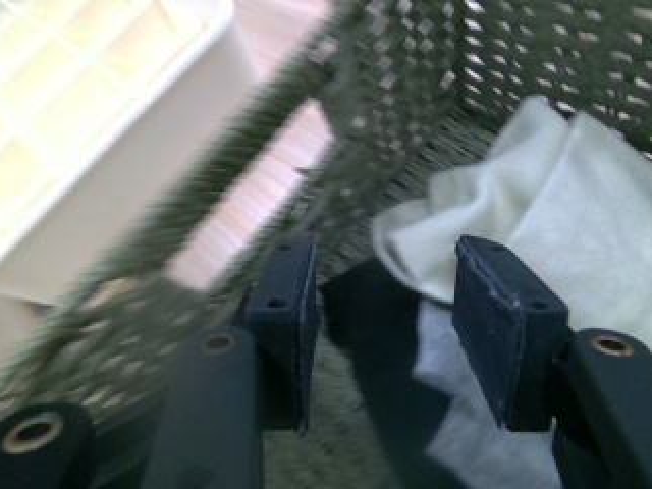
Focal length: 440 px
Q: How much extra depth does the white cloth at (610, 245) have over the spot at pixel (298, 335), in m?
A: about 0.084m
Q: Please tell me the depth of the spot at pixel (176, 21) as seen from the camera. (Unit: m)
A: about 0.312m
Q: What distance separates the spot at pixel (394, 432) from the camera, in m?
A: about 0.187m
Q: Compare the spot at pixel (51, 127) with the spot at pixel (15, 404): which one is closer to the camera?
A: the spot at pixel (15, 404)
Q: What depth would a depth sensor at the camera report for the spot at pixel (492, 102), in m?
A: about 0.230m
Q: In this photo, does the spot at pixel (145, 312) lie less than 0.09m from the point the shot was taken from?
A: no
